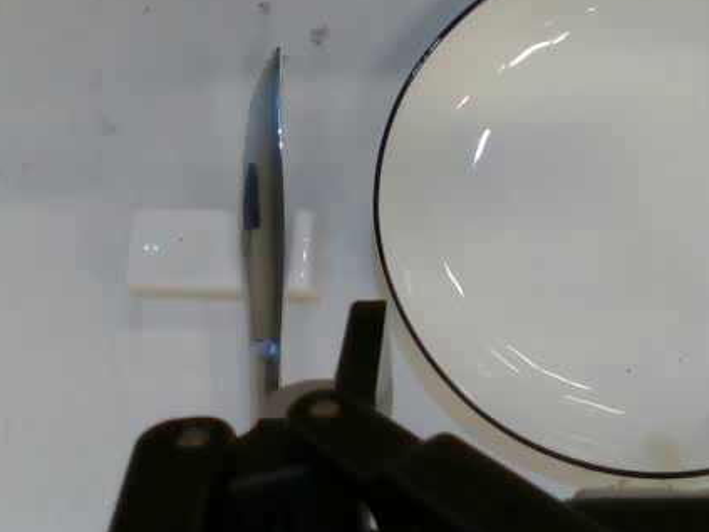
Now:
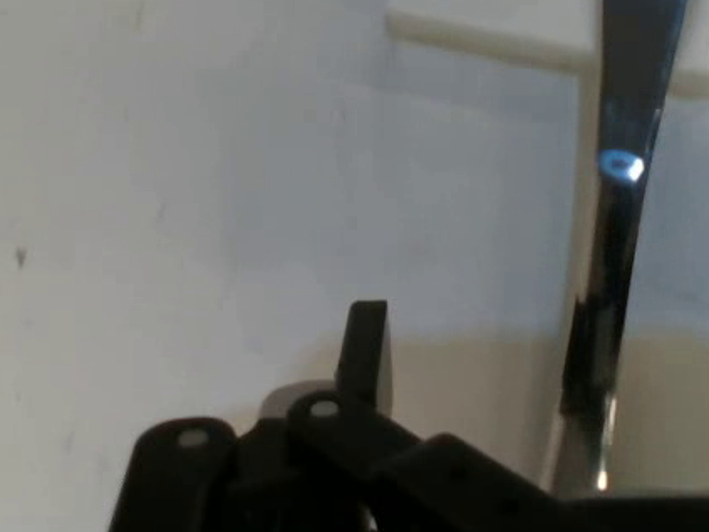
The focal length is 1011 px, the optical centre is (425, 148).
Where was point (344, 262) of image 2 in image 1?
[122, 440]
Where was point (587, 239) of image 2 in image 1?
[258, 395]
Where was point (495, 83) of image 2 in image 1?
[198, 314]
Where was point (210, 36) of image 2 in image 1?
[26, 315]
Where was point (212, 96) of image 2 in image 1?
[31, 353]
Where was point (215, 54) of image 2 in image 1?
[30, 326]
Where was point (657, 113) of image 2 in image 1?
[282, 316]
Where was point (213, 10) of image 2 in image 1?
[27, 300]
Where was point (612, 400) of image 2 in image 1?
hidden
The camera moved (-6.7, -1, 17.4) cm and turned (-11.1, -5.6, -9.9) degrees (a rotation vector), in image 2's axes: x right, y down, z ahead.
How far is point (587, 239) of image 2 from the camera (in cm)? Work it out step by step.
Same point in image 1: (258, 395)
Lens distortion: small
With the camera's turn undone = (258, 395) rotated by (11.1, 5.6, 9.9) degrees = (339, 171)
Parallax in x = 339 − 587 = -248 px
Pixels from centre = 339 − 425 = -86 px
Depth = (focal length × move right − pixels from centre × move ahead) ÷ parallax = (1011 × (-6.7) − (-86) × 17.4) ÷ (-248) = (-6773.7 − (-1496.4)) ÷ (-248) = -5277.3 ÷ (-248) = 21.3 cm
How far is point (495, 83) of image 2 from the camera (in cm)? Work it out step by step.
Same point in image 1: (198, 314)
Lens distortion: small
With the camera's turn undone = (198, 314) rotated by (11.1, 5.6, 9.9) degrees = (294, 84)
Parallax in x = 294 − 495 = -201 px
Pixels from centre = 294 − 425 = -131 px
Depth = (focal length × move right − pixels from centre × move ahead) ÷ parallax = (1011 × (-6.7) − (-131) × 17.4) ÷ (-201) = (-6773.7 − (-2279.4)) ÷ (-201) = -4494.3 ÷ (-201) = 22.4 cm
